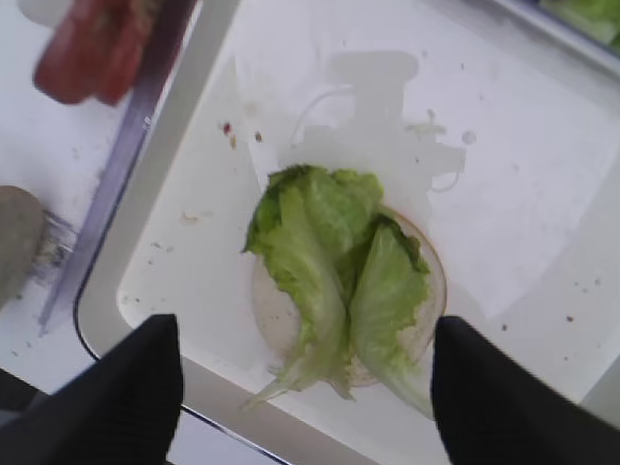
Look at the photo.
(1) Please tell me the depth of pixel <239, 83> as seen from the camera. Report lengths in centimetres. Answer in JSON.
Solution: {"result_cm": 23.8}
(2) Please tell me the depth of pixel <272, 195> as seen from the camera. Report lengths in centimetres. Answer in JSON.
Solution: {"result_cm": 20.5}
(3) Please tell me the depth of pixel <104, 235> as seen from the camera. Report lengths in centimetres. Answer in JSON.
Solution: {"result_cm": 24.4}
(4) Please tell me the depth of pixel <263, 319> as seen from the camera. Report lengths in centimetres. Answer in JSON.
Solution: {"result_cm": 26.1}
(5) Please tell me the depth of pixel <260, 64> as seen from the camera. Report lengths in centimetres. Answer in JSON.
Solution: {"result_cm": 23.4}
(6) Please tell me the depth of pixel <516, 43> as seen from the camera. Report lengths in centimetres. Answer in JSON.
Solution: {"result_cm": 22.0}
